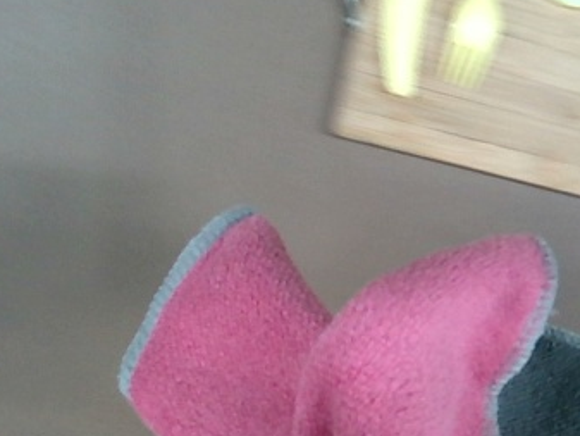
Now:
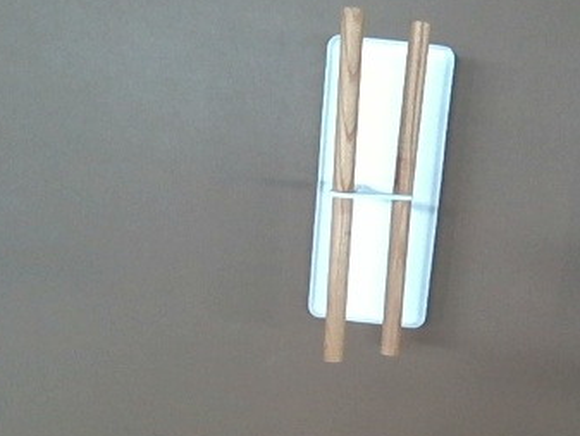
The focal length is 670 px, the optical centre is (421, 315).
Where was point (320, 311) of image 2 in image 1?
out of view
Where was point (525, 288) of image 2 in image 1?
[55, 290]
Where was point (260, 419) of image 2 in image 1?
out of view
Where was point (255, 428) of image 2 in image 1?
out of view
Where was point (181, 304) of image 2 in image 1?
out of view
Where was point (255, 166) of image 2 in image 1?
out of view
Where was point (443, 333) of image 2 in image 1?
out of view
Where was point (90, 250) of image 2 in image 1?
out of view
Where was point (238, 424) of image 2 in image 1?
out of view
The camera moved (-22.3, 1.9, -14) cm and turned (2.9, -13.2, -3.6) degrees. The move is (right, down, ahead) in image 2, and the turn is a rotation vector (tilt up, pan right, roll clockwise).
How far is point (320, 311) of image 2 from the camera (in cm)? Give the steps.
Match in image 1: out of view, so can't triangulate
Estimated depth: about 60.0 cm
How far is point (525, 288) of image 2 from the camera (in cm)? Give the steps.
Match in image 1: (55, 290)
Lens distortion: small
With the camera's turn undone = (55, 290) rotated by (-2.9, 13.2, 3.6) degrees = (237, 308)
Shift in x = 237 - 525 = -288 px
Pixels from centre = 237 - 421 = -184 px
Depth = (focal length * move right - pixels from centre * move ahead) / shift = (670 * (-22.3) - (-184) * (-14)) / (-288) = (-14941 - 2576) / (-288) = -17517 / (-288) = 60.8 cm
